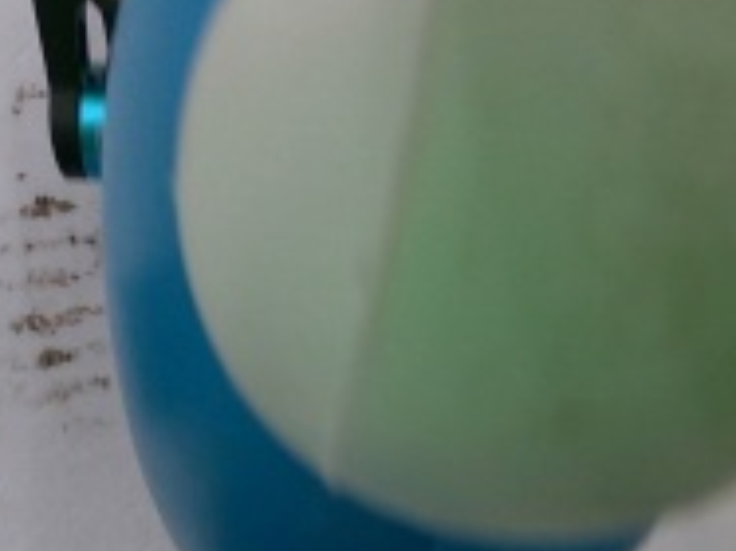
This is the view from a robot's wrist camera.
how far away is the surface at column 139, row 497 from the camera in this shot
=> 252 mm
Determine the distance from the surface at column 45, row 411 to the surface at column 80, row 29.
=> 163 mm
Which one is more distant from the lens: the surface at column 49, row 190 or the surface at column 80, row 29?
=> the surface at column 49, row 190
What's the camera's distance to the surface at column 45, row 411?
=> 249 mm
From the viewpoint of this shot, is the surface at column 25, row 9 under 100 mm away? Reply YES or NO.
=> NO
Depth to the surface at column 41, row 139, please.
=> 250 mm
From the camera, how far is the surface at column 84, row 320?
=> 251 mm
